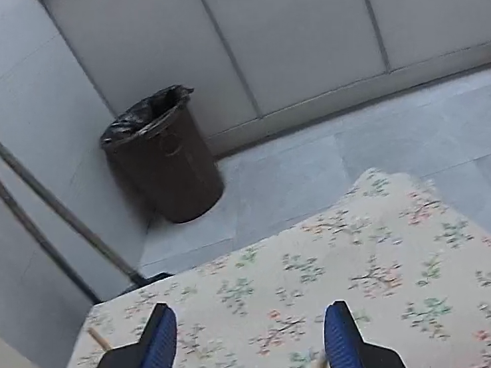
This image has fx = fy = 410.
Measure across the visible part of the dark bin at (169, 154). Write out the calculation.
True size: about 37.1 cm
Opposite edges: (137, 102), (196, 219)
Size in pixels = sqrt((196 - 137)^2 + (219 - 102)^2) = 131 px
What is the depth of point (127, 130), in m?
1.086
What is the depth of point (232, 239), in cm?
99.5
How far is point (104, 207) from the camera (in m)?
0.999
